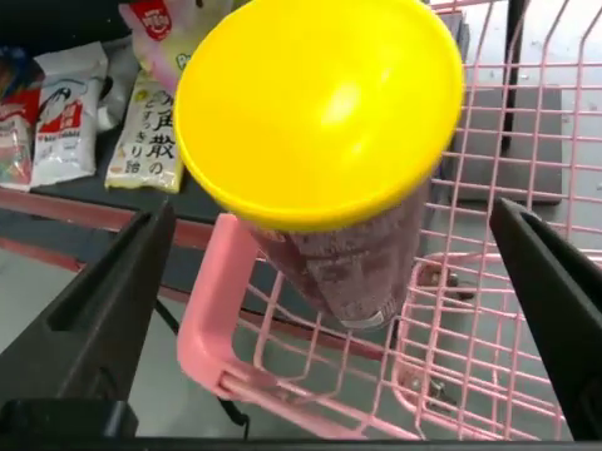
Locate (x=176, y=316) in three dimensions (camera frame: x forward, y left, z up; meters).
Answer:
(1.025, 0.311, -0.226)

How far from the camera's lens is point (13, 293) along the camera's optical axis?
1.315m

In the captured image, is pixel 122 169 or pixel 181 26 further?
pixel 122 169

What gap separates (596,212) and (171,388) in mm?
1079

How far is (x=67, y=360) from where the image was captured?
0.068 m

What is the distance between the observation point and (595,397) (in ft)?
0.256

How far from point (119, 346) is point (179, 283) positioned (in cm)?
91.0

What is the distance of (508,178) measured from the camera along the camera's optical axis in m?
0.937

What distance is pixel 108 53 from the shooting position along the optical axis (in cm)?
63.6

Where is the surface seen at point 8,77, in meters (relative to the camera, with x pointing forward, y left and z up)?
(0.745, 0.534, 0.271)

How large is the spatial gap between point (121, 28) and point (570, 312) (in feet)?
2.440

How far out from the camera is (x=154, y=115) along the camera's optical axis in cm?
55.0

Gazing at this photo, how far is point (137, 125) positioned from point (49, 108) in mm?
183

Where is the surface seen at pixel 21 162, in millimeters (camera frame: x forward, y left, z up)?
(647, 441, 100)

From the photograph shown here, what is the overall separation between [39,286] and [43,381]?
144.8 centimetres

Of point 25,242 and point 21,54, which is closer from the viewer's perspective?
point 21,54

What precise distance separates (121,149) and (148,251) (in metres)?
0.512

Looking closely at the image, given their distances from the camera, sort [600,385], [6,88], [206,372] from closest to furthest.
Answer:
[600,385] → [206,372] → [6,88]

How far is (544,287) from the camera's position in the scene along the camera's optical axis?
95 mm

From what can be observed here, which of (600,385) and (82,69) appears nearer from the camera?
(600,385)

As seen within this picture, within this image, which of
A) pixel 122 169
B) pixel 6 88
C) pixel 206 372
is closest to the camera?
pixel 206 372

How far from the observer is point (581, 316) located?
8.1 cm

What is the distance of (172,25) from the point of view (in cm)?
36.7
